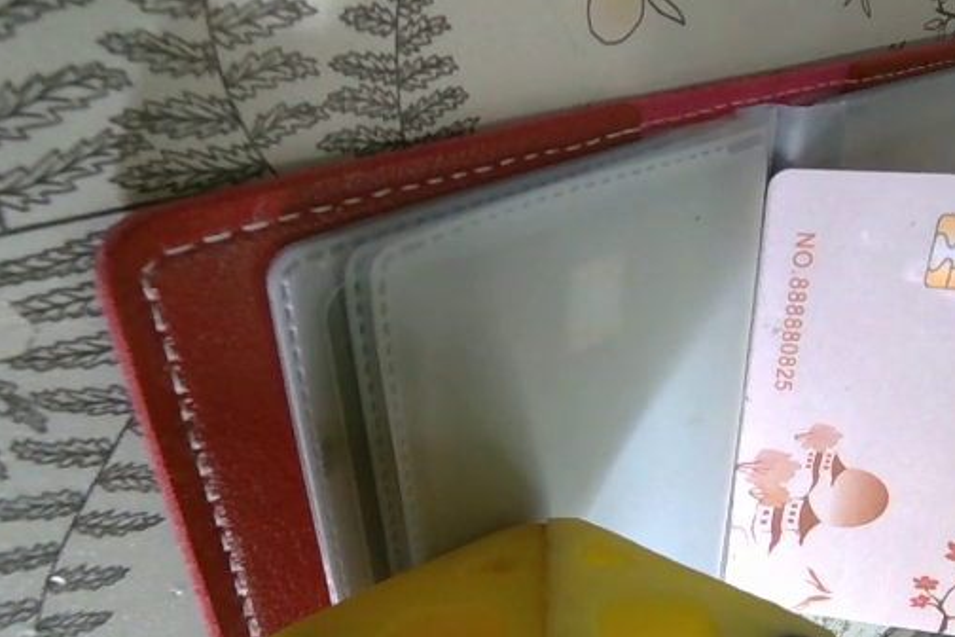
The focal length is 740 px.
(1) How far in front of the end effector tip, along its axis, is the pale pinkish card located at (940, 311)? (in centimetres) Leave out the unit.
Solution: 2.3
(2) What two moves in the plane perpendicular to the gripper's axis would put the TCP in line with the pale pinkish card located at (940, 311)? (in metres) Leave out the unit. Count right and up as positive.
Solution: (+0.056, +0.024)
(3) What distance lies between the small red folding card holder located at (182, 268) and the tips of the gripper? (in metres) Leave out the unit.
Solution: 0.058
